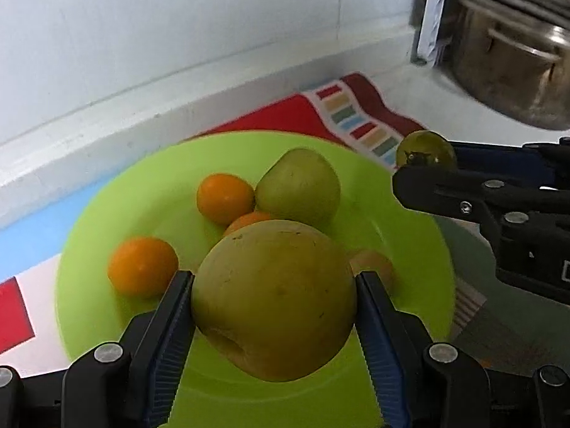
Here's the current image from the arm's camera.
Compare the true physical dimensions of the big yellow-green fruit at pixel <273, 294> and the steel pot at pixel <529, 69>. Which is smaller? the big yellow-green fruit
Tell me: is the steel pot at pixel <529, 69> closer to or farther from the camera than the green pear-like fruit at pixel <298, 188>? farther
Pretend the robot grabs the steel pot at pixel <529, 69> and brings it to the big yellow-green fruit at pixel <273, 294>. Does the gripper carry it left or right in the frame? left
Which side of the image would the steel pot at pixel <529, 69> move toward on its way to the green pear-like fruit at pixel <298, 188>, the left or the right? left
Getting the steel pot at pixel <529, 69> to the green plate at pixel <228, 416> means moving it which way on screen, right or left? left
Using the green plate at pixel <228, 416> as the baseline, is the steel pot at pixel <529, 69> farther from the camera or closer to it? farther
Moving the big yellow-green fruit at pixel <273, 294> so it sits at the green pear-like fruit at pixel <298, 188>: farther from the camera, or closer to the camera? farther
